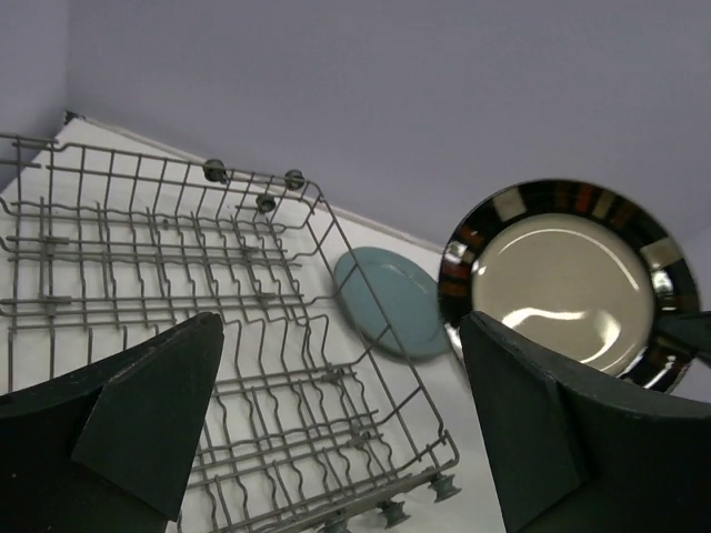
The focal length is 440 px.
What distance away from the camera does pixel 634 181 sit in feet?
2.670

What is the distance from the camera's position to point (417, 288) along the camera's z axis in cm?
73.9

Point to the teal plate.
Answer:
(389, 302)

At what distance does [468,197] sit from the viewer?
0.824m

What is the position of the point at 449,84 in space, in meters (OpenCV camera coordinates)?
(0.142, -0.294, 0.677)

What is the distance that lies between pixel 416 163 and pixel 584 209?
0.405 m

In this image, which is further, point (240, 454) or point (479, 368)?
point (240, 454)

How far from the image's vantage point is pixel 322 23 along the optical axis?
0.610 m

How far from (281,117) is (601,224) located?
50.7 cm

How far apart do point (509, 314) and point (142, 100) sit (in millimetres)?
633

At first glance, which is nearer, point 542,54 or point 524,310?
point 524,310

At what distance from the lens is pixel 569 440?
76 millimetres

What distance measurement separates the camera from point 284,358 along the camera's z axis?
0.528m

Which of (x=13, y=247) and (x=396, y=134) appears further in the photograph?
(x=396, y=134)

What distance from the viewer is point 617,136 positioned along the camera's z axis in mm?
749

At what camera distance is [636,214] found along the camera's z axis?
0.391 m

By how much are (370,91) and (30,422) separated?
2.268 ft

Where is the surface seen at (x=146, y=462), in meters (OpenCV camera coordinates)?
(-0.049, 0.043, 0.099)
